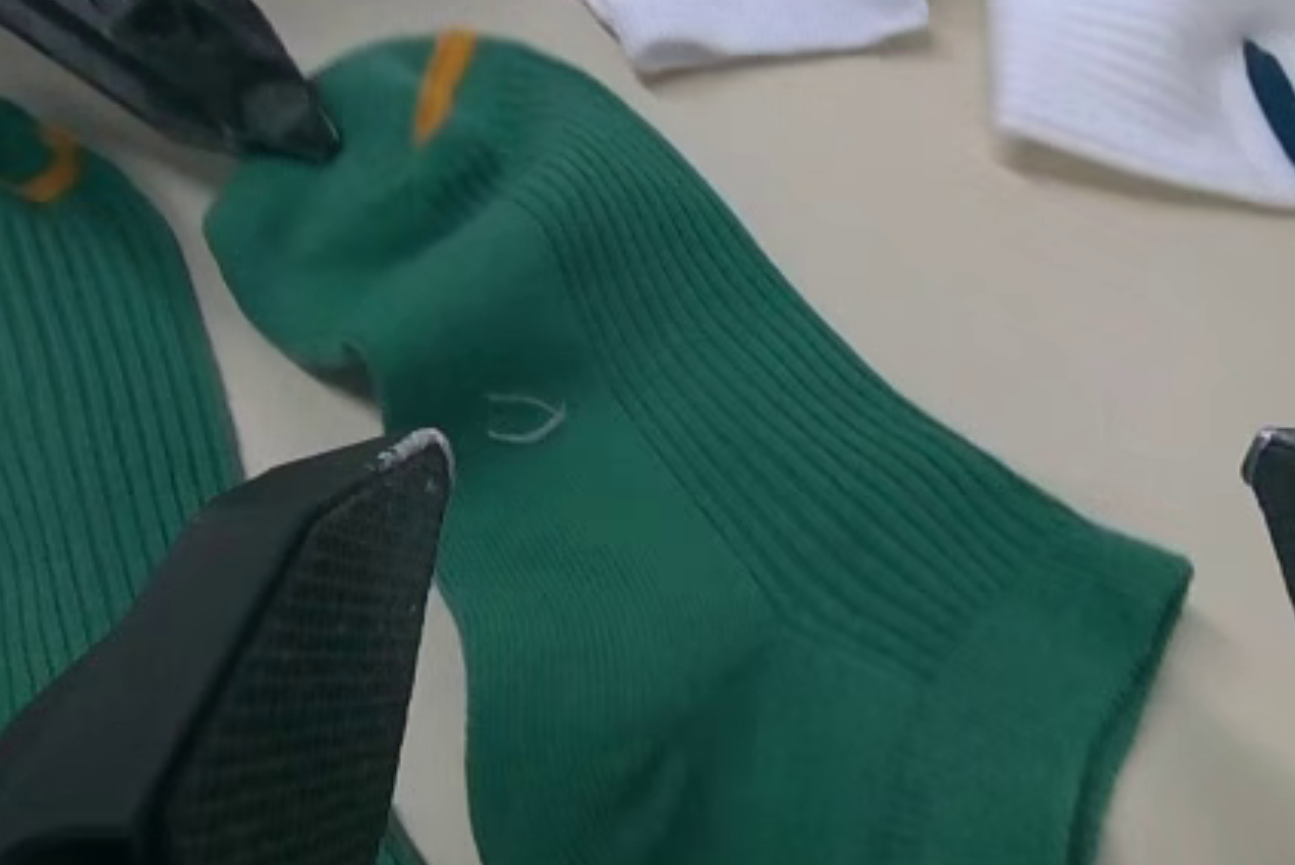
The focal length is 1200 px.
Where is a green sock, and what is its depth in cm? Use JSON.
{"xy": [807, 677], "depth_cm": 16.3}
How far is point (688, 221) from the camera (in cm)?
20.8
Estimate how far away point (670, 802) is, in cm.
15.2
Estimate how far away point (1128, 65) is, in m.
0.235
